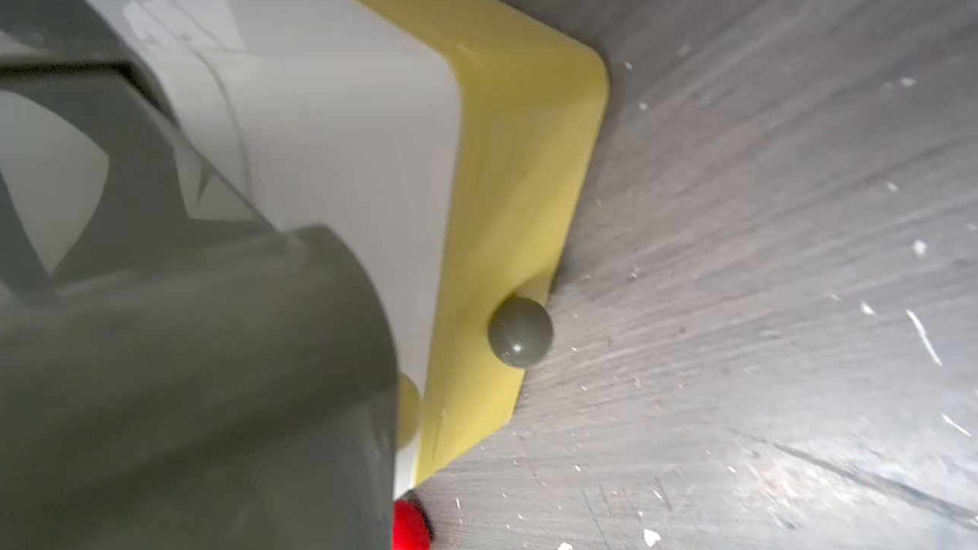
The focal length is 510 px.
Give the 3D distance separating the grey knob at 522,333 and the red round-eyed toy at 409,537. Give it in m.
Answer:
0.293 m
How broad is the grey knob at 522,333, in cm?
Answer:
2.7 cm
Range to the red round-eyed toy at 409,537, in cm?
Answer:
43.7 cm
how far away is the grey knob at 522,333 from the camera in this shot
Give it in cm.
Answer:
21.2 cm
